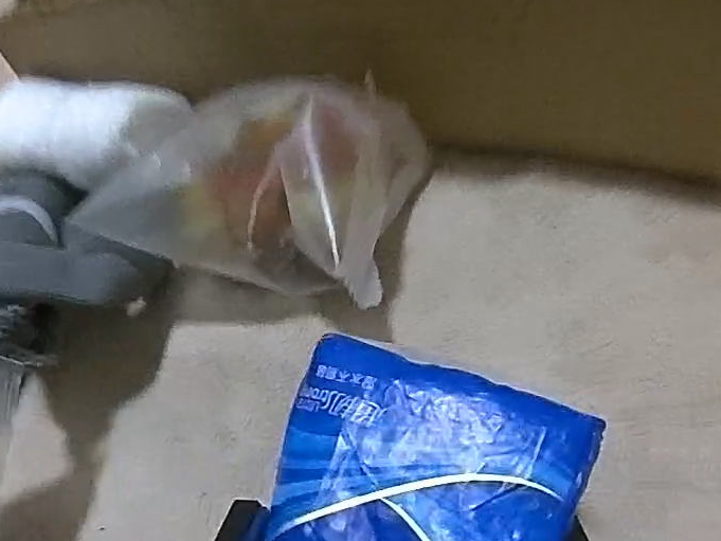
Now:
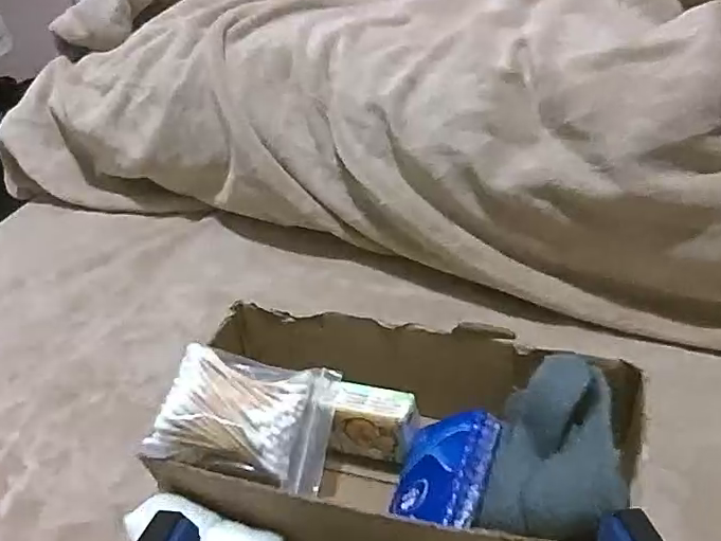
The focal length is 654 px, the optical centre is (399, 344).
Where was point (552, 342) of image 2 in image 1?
out of view
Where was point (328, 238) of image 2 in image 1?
out of view
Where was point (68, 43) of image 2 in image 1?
out of view
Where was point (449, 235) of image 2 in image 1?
out of view
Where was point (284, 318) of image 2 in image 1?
out of view
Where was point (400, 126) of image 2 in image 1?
out of view
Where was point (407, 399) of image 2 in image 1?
out of view
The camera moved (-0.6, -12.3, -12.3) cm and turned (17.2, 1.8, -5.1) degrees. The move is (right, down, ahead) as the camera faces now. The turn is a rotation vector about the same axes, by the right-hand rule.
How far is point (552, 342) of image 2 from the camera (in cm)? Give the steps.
Same point in image 1: out of view, so can't triangulate
Depth by eye ≈ 45.9 cm
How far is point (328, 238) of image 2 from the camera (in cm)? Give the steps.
Same point in image 1: out of view, so can't triangulate
Depth by eye ≈ 57.3 cm
